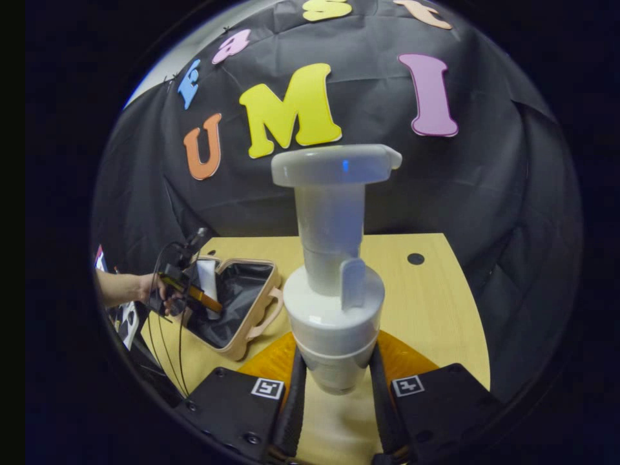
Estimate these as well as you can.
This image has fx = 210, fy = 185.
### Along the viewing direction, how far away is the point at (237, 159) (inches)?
29.8 inches

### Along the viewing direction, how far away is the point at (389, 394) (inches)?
2.3 inches

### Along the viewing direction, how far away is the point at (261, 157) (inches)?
29.0 inches

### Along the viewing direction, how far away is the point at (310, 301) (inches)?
3.2 inches

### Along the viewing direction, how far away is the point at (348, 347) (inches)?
3.1 inches

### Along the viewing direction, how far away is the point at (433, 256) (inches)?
22.6 inches

